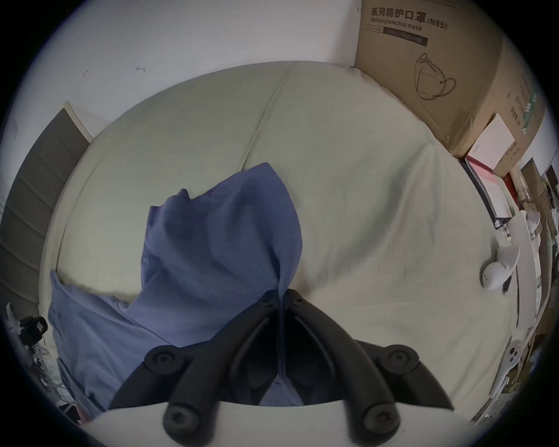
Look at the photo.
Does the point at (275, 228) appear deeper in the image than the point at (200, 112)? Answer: no
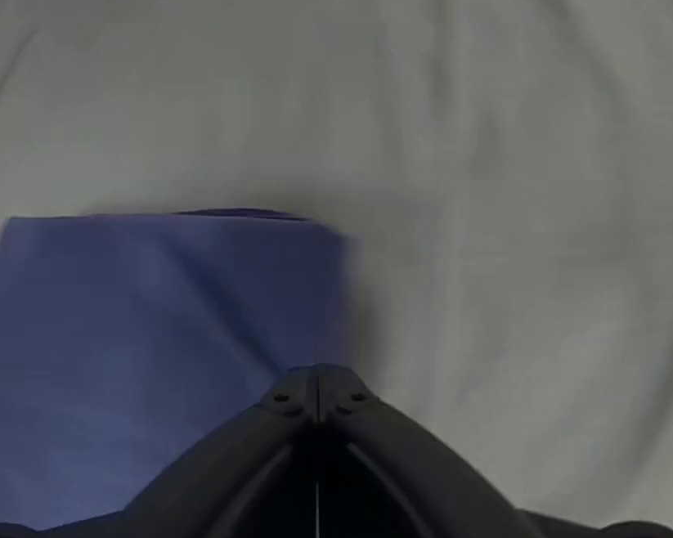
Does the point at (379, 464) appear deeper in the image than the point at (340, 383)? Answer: no
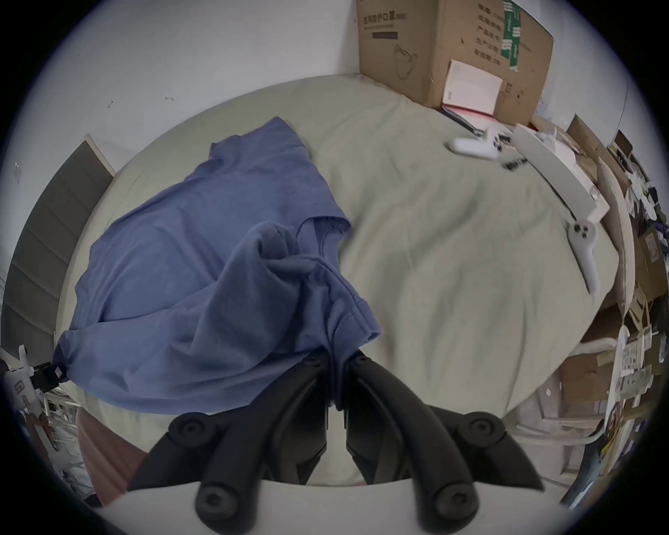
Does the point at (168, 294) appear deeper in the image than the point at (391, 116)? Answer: no
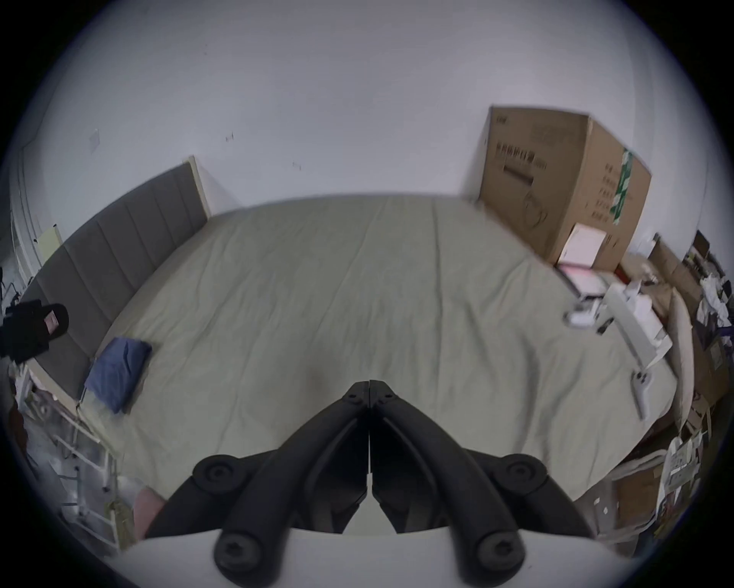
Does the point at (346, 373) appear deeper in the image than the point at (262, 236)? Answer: no
